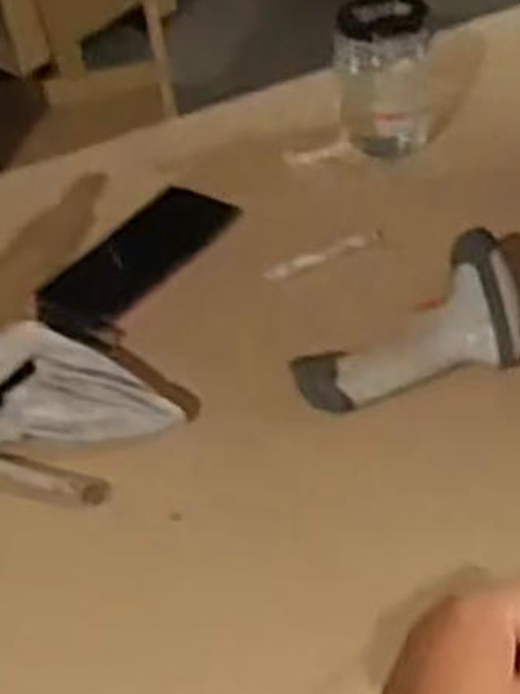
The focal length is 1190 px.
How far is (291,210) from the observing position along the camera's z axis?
95.6cm

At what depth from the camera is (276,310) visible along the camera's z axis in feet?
2.866

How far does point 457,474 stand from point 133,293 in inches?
11.22

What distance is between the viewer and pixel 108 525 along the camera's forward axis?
0.733 m

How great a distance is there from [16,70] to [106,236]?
71.51 inches

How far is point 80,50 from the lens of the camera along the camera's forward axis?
2.739m

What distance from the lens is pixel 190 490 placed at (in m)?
0.754

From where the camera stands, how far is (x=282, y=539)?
0.751m

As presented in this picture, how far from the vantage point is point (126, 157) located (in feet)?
3.545

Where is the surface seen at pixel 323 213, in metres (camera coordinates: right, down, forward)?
(0.051, -0.106, 0.950)

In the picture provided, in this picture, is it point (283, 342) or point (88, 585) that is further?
point (283, 342)

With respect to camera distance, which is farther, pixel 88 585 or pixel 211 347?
pixel 211 347

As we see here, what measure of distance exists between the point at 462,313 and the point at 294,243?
184 millimetres

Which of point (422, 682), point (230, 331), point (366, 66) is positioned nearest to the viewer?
point (422, 682)

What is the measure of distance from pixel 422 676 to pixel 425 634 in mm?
21

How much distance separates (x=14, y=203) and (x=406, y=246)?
1.127 feet

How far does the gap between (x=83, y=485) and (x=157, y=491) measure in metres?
0.047

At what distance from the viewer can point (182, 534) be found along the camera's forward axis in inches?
28.87

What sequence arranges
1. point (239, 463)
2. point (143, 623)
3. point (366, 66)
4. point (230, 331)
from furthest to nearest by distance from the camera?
1. point (366, 66)
2. point (230, 331)
3. point (239, 463)
4. point (143, 623)

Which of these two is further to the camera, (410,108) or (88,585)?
(410,108)

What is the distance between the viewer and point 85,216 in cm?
97.8

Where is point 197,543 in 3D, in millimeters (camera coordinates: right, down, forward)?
(-39, 122, 734)

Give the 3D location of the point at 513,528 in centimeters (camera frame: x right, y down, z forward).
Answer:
(17.3, 12.4, 80.5)
